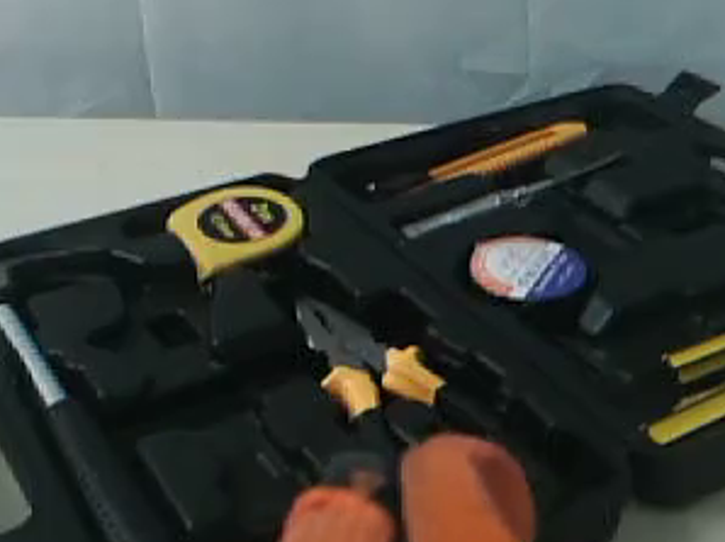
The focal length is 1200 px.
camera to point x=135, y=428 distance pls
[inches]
17.6 inches.

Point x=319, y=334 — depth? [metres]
0.498 metres.

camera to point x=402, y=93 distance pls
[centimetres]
76.9 centimetres.

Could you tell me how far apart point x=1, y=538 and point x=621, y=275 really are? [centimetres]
27.1 centimetres.

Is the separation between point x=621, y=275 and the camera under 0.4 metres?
No.

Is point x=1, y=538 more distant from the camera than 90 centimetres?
No.

